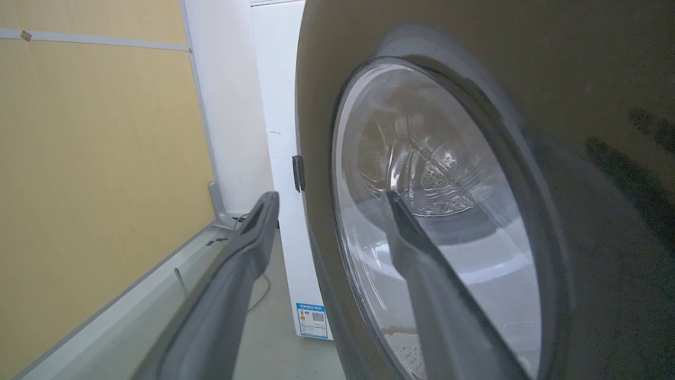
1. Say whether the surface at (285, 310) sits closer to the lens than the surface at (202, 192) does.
yes
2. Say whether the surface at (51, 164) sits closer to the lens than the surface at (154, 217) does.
yes
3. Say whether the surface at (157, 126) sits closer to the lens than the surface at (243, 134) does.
yes
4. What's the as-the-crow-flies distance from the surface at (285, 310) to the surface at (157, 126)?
Roughly 72.0 centimeters.
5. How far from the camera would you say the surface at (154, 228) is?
84.7 centimeters.
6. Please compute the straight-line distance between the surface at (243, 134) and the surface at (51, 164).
Roughly 58.0 centimeters.
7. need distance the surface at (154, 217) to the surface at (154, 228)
Looks like 3.9 centimeters.
